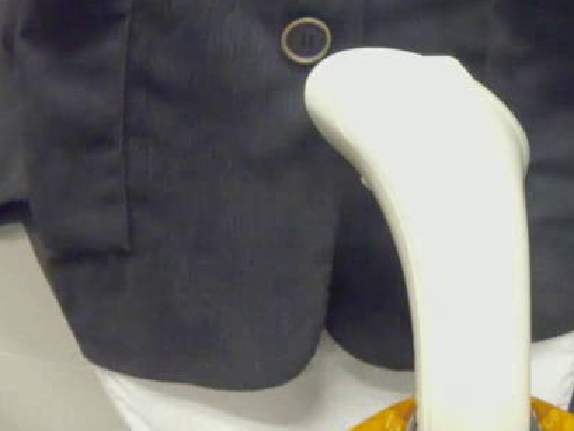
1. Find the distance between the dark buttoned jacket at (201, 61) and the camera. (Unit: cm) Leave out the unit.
20.2
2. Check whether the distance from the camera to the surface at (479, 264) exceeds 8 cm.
yes
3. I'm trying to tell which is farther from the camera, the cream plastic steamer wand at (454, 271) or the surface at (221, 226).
surface at (221, 226)
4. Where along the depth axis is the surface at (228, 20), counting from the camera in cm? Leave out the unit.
19.4
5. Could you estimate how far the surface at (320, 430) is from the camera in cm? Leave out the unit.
27.4
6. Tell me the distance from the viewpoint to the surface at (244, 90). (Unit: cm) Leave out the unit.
20.5
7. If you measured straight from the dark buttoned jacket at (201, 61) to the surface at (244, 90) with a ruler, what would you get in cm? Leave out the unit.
2.8
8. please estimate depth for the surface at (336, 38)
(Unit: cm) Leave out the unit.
19.4
